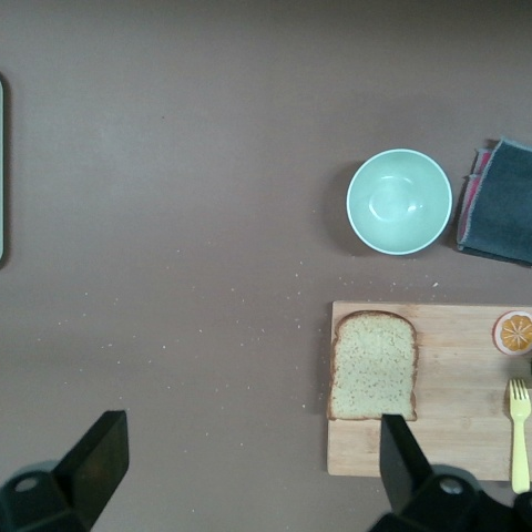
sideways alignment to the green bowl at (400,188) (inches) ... right by 6.0
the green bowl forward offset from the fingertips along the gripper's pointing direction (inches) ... 14.7
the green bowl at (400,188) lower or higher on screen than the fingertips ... higher
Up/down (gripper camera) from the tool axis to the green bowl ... up
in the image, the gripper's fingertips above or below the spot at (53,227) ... below
